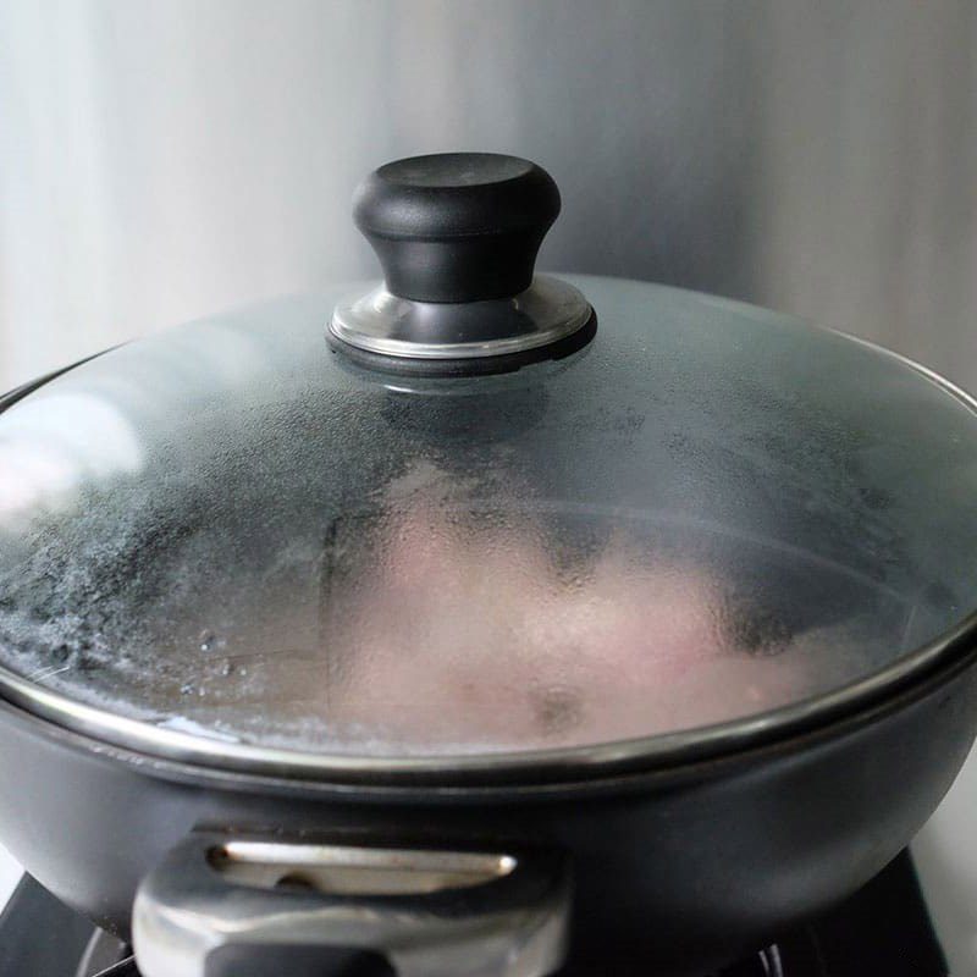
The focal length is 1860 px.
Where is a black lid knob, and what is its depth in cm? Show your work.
Location: (458, 224)
Opposite edges: (358, 226), (556, 216)
Size in the image = √((556 − 358)² + (226 − 216)²) = 198 px
Actual size ≈ 5.0 cm
Distance from the camera = focal length × actual size ÷ size in the image = 1860 × 5.0 ÷ 198 = 47.0 cm
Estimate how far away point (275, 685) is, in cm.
38.6
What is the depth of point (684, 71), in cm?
59.7
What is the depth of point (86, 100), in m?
0.618
